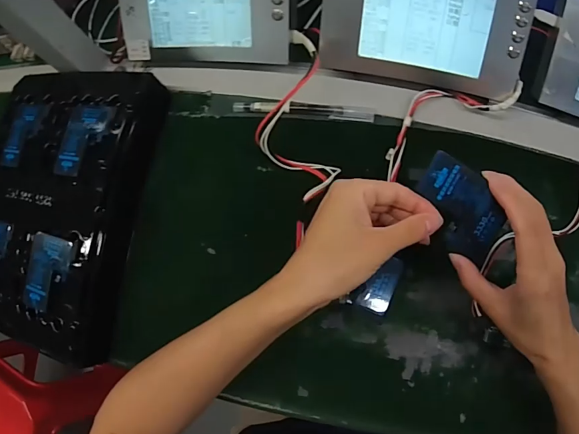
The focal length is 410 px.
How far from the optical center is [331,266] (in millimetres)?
257

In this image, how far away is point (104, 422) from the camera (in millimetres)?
283

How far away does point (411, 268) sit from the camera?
354 millimetres

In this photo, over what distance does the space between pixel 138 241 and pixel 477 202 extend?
318 millimetres

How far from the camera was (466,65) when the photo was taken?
33.5 cm

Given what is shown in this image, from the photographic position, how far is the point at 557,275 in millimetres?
235

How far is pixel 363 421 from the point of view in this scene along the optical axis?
0.336m

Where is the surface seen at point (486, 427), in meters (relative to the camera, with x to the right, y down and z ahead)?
(0.184, 0.199, 0.318)

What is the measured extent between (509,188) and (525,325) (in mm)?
97

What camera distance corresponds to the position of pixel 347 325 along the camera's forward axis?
1.162 feet

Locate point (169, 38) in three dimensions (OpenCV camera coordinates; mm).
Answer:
(-131, -190, 396)

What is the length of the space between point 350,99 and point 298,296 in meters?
0.244

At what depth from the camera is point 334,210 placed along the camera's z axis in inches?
10.52

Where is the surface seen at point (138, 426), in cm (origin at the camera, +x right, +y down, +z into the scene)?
(-11.9, 15.6, 26.9)

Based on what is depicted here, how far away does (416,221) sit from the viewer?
0.881 ft
